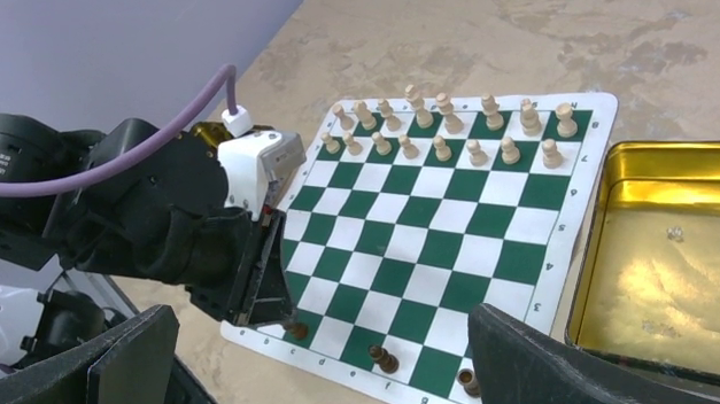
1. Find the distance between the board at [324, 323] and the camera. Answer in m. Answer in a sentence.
The depth of the board at [324, 323] is 0.497 metres.
